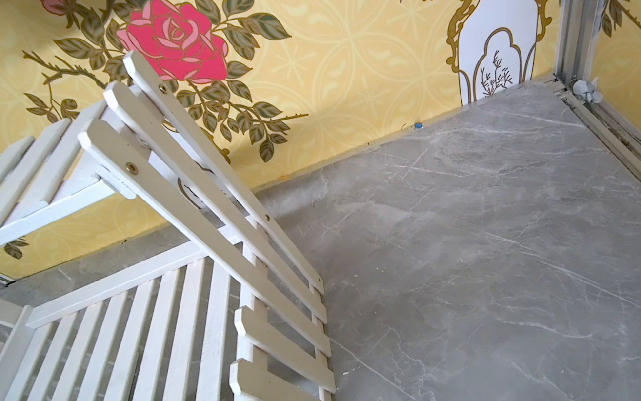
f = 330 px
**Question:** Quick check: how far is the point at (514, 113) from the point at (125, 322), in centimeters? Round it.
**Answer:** ~57cm

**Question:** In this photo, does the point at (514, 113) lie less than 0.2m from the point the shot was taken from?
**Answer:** No

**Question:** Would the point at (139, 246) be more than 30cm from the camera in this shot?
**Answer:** Yes

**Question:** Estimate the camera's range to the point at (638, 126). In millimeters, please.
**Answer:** ~417mm

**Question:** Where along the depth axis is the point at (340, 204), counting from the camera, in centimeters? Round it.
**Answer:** ~52cm

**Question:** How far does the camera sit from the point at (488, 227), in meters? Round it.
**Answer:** ~0.39m

